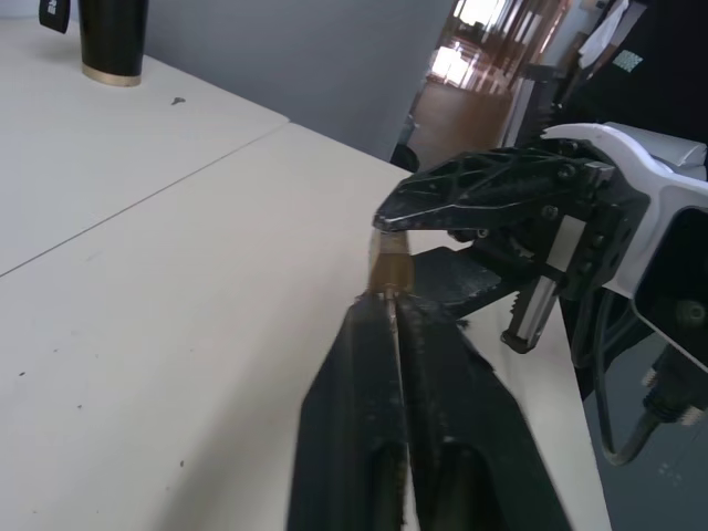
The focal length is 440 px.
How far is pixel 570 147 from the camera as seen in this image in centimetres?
15.8

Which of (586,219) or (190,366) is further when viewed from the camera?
(190,366)

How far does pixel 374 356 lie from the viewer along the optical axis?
0.07 meters

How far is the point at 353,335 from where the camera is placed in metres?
0.08

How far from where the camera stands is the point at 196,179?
0.42 meters

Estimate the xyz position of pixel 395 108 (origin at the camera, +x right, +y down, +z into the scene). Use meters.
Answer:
(0.074, -0.292, 0.809)

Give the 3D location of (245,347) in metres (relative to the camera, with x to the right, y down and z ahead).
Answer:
(-0.068, 0.050, 0.269)

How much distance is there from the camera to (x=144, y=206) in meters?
0.36

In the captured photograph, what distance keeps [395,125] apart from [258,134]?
334mm

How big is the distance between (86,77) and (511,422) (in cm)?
65.5

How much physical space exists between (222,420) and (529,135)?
0.20 metres

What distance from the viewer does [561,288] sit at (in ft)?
0.50

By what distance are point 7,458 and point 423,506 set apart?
199 mm

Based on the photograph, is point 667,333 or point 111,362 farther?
point 111,362

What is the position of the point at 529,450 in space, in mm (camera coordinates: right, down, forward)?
(24, 26, 61)

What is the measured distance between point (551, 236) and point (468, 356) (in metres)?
0.09

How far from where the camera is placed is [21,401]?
0.656 feet

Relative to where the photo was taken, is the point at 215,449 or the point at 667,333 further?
the point at 215,449

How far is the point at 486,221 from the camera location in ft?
0.42

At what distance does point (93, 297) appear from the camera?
0.26 m

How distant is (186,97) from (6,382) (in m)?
0.49
